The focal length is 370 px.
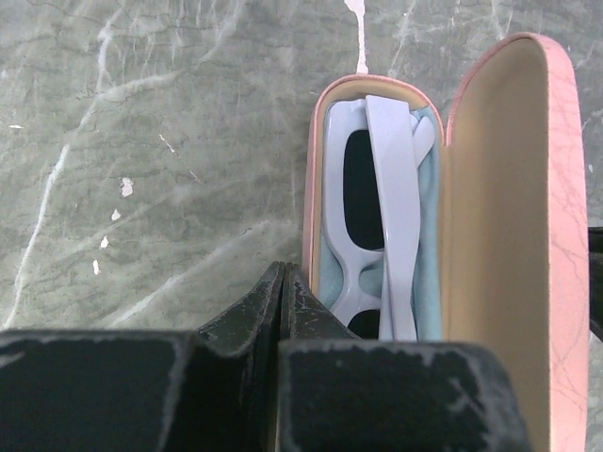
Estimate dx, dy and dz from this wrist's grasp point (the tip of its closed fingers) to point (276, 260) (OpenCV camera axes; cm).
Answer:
(-1.1, -0.5, 0.5)

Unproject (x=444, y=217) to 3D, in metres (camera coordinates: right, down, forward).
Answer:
(0.057, -0.004, 0.146)

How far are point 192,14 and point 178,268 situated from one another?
10.1cm

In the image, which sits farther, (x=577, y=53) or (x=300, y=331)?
(x=577, y=53)

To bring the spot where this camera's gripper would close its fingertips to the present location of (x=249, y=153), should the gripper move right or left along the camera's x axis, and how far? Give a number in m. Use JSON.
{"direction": "left", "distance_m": 0.022}

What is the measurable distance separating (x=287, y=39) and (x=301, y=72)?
0.015m

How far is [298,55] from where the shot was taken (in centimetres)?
16.2

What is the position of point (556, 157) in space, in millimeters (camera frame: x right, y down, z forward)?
(70, -19, 101)

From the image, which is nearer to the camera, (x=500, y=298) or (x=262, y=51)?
(x=500, y=298)

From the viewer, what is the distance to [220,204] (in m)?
0.147

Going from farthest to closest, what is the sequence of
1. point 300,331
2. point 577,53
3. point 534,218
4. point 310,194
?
1. point 577,53
2. point 310,194
3. point 534,218
4. point 300,331

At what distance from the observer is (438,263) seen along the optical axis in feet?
0.470

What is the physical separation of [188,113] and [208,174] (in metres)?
0.025

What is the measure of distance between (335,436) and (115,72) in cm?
14.8

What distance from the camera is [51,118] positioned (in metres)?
0.128

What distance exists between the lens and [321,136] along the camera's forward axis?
149mm

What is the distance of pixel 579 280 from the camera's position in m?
0.099

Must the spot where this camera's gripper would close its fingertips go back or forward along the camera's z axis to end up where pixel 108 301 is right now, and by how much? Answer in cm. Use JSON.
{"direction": "back", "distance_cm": 1.8}

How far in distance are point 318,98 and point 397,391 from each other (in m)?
0.151

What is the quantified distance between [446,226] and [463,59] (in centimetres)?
10.7

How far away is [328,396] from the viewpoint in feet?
0.101

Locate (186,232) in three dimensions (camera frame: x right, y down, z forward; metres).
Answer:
(-0.044, 0.001, 0.142)

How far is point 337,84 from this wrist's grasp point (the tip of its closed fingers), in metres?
0.079

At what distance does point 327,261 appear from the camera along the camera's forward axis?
5.87 inches

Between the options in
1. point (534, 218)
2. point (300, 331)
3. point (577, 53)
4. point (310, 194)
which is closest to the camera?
point (300, 331)

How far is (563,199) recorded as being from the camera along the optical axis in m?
0.100

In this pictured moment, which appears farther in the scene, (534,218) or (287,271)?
(287,271)
